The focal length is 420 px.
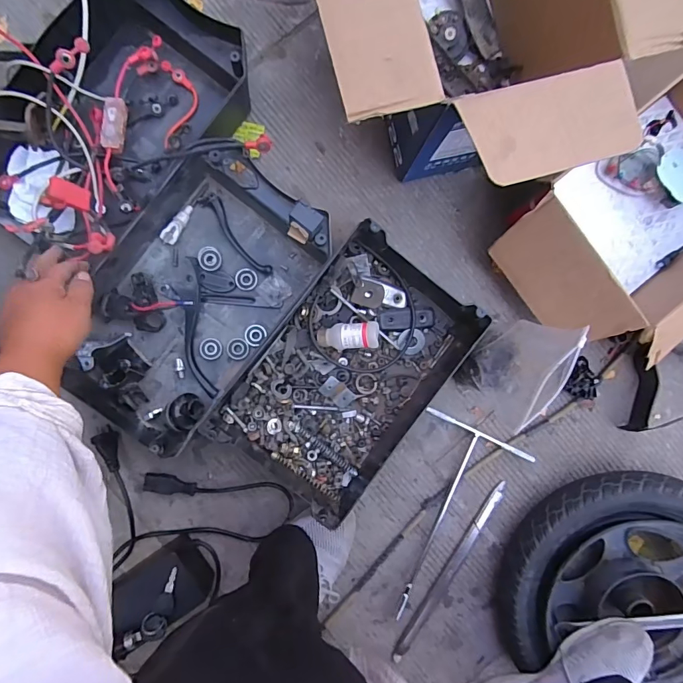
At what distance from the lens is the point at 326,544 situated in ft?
1.813

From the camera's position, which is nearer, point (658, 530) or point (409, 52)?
point (409, 52)

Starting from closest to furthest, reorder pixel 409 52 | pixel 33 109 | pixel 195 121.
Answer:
pixel 409 52 < pixel 33 109 < pixel 195 121

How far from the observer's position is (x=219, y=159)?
1.710 feet

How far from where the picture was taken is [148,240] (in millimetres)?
560

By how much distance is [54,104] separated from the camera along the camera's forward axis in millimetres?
518

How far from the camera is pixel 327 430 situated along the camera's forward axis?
0.577 meters

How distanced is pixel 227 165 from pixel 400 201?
0.245 metres

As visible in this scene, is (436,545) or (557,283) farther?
(436,545)

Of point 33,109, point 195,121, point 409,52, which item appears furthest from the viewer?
point 195,121

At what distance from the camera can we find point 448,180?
622 millimetres

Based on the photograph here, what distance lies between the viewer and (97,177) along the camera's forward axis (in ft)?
1.803

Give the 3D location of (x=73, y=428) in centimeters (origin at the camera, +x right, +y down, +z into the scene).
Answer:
(-21.1, 6.8, 33.4)

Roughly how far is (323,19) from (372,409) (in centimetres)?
45.2

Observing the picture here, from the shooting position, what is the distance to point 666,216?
24.76 inches

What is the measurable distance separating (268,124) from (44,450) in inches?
19.91

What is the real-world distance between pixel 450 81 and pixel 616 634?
0.752 metres

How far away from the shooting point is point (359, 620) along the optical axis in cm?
61.0

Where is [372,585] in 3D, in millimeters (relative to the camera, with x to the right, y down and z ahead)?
(45, 351, 609)

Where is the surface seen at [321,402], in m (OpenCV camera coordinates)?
(-0.028, 0.086, 0.593)

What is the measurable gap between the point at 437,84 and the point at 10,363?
45.3cm

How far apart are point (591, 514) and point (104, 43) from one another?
3.035ft

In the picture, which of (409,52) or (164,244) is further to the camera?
(164,244)
